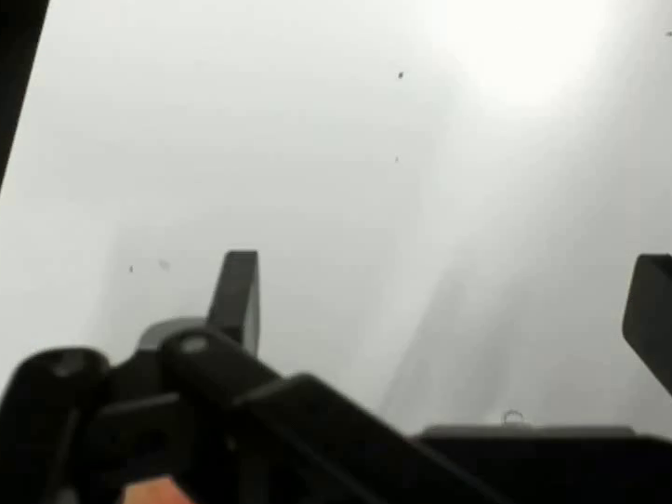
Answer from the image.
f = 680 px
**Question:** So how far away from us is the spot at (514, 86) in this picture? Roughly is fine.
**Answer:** approx. 243 mm

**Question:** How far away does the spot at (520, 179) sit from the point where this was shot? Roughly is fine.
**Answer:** approx. 251 mm

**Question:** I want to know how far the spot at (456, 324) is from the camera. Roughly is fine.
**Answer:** approx. 264 mm

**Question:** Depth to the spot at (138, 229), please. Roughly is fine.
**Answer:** approx. 264 mm

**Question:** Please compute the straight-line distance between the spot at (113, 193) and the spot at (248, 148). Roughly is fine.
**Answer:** approx. 56 mm

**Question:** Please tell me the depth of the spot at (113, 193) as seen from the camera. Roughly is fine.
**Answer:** approx. 261 mm

